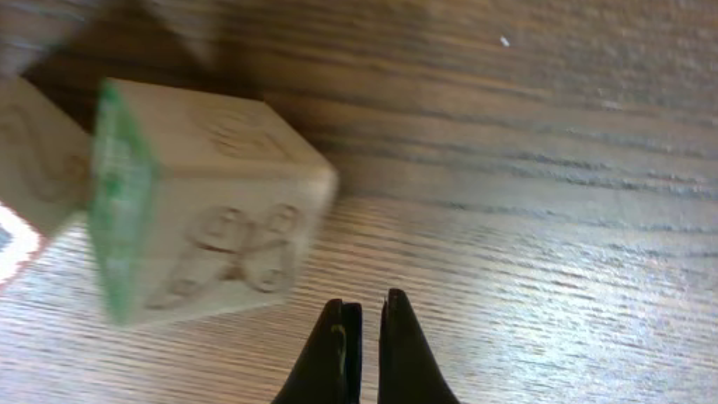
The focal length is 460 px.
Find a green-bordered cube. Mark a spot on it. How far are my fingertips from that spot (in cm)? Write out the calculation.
Where the fingertips would meet: pixel (349, 323), depth: about 9.5 cm
Green-bordered cube: pixel (215, 183), depth: about 6.6 cm
Ahead = object depth - fingertip depth = 6.6 - 9.5 = -2.9 cm
Right of the fingertips: about -1.9 cm
Down from the fingertips: about -3.1 cm
Straight-line distance = sqrt(ahead^2 + right^2 + down^2) = sqrt((-2.9)^2 + (-1.9)^2 + (-3.1)^2) = 4.7 cm
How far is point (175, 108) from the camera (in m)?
0.075
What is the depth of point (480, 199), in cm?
10.6
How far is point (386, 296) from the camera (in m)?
0.116
